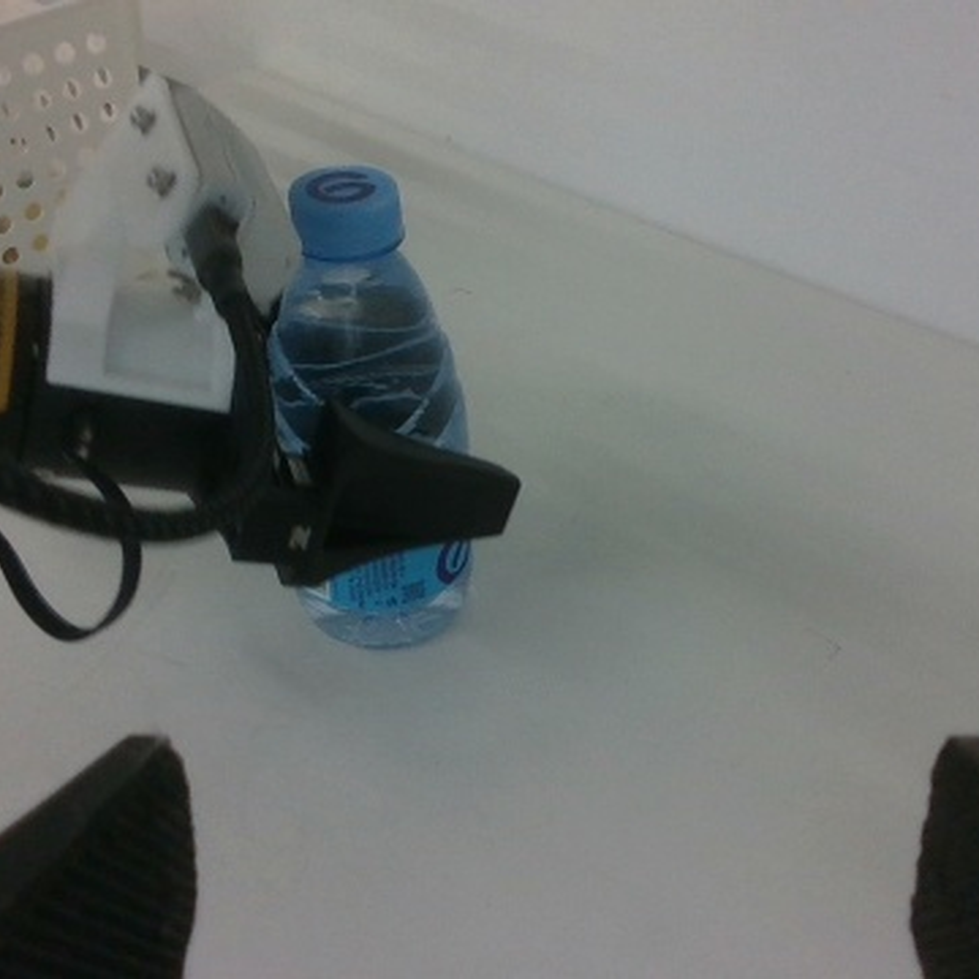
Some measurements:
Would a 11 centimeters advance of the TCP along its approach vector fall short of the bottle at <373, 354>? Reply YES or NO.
YES
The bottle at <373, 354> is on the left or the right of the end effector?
left
